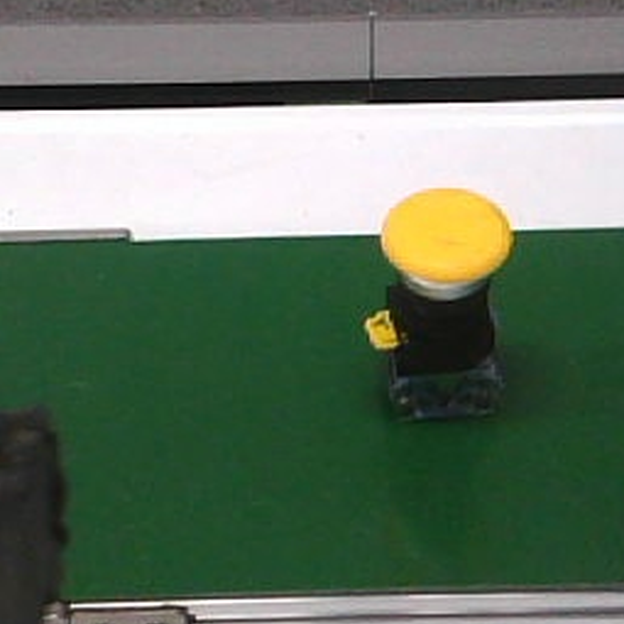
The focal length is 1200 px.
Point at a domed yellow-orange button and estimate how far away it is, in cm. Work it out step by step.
Location: (444, 236)
Edges: (382, 236), (512, 236)
Apparent size = 512 - 382 = 130 px
Physical size ≈ 3.8 cm
Distance from the camera = focal length × physical size / apparent size = 1200 × 3.8 / 130 = 35.1 cm
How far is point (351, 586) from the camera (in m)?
0.346
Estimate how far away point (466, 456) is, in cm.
37.9
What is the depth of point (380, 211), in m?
0.562
